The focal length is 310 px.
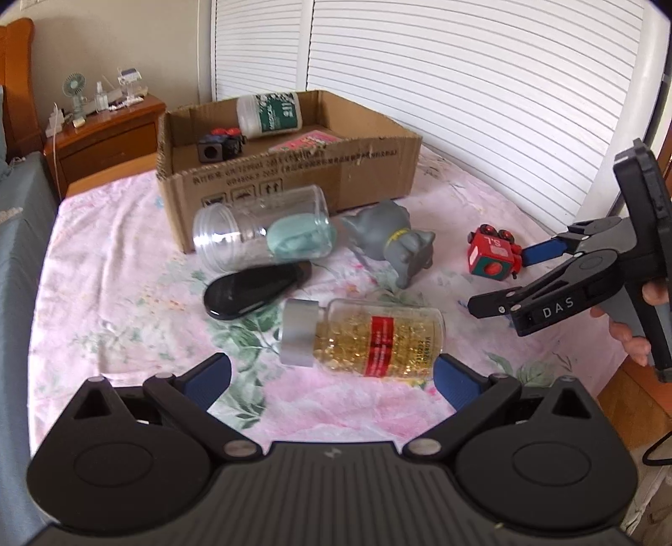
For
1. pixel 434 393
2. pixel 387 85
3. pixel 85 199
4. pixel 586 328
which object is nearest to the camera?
pixel 434 393

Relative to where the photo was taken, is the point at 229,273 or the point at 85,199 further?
the point at 85,199

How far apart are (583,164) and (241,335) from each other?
0.551m

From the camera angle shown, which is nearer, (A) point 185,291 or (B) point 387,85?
(A) point 185,291

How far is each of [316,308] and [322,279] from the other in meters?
0.074

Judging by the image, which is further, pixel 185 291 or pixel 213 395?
pixel 185 291

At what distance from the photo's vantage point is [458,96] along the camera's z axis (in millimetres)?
479

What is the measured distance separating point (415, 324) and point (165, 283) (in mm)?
190

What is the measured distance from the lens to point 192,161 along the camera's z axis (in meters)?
0.352

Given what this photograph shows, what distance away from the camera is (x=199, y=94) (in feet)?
4.093

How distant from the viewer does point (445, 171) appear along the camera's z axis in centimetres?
39.7

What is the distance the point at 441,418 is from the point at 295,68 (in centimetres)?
96.3

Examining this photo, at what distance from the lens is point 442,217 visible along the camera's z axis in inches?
12.81

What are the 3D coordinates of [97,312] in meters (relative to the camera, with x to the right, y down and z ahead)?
(-0.189, 0.025, 0.199)

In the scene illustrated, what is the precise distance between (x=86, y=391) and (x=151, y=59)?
1546 millimetres

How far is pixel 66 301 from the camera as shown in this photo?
7.94 inches

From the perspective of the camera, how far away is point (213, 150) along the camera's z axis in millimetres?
338

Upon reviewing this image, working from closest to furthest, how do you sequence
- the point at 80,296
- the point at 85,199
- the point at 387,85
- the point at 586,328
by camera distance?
the point at 80,296 < the point at 586,328 < the point at 85,199 < the point at 387,85

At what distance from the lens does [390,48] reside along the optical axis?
520 mm

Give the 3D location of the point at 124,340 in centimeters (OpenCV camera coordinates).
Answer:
(-15.1, 4.3, 18.8)

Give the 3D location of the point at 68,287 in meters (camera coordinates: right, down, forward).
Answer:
(-0.243, 0.005, 0.212)

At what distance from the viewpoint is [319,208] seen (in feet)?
0.695

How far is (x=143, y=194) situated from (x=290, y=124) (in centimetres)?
22.1
